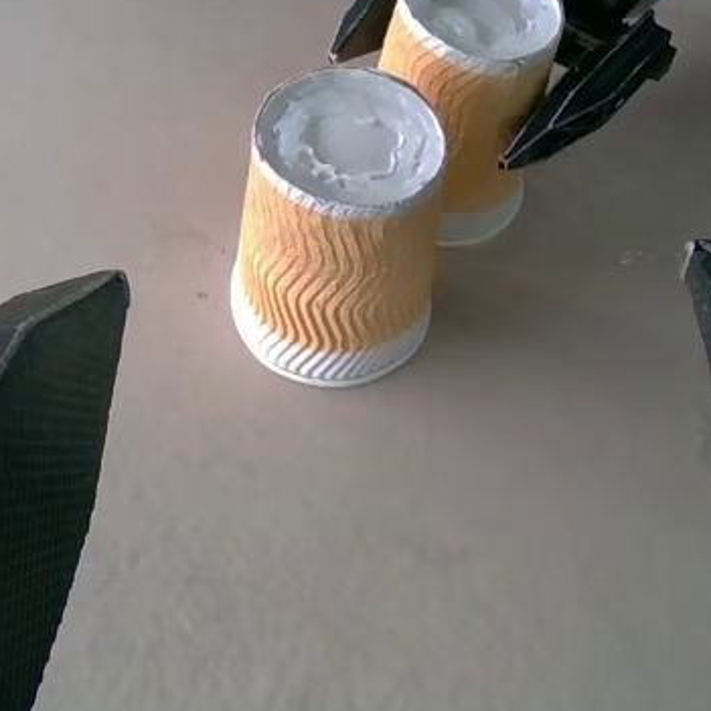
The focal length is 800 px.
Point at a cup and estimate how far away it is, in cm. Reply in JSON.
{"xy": [331, 280], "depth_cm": 22.3}
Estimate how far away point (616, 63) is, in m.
0.26
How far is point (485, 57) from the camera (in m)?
0.24
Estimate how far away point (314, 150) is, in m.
0.21
